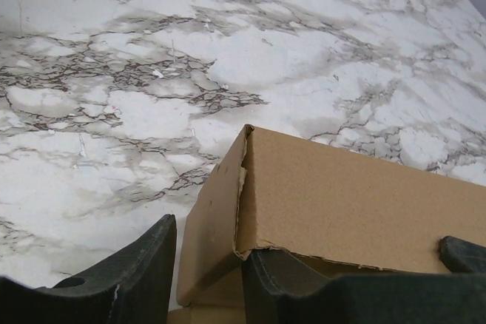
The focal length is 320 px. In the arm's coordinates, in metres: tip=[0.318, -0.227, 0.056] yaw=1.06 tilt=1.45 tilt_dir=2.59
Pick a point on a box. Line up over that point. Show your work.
Box: pixel (299, 196)
Where the gripper would land: (207, 221)
Offset right in the picture ≈ 0.022 m
Offset up in the picture ≈ -0.006 m, ignoring height (the point only appears above the landing spot because of the viewpoint)
Picture right, in the arm's axes = (cos(yaw), sin(yaw)) = (cos(1.06), sin(1.06)) = (0.489, 0.872)
Picture up, in the arm's axes = (-sin(yaw), cos(yaw)) = (-0.872, 0.489)
Move = offset right × picture right + offset up × picture up = 0.022 × (0.489, 0.872) + (-0.006) × (-0.872, 0.489) = (0.016, 0.016) m
New position = tip + move = (0.318, -0.227) + (0.016, 0.016) = (0.334, -0.211) m
Distance to move = √(0.016² + 0.016²) = 0.023 m
Lined up before moving (within 0.02 m)? 0.023 ≥ 0.02, so no
